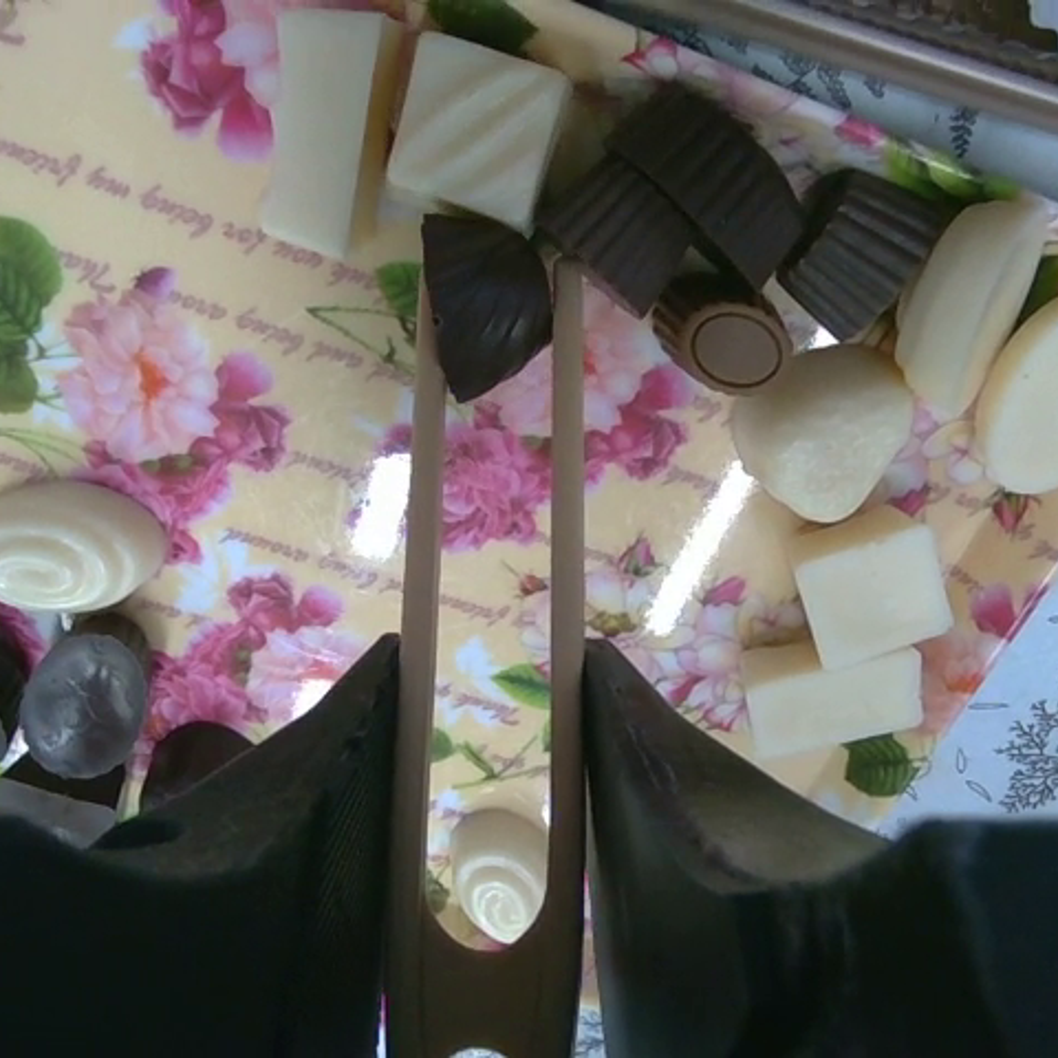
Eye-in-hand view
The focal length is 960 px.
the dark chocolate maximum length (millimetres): 27
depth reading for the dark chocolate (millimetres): 148
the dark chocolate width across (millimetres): 19
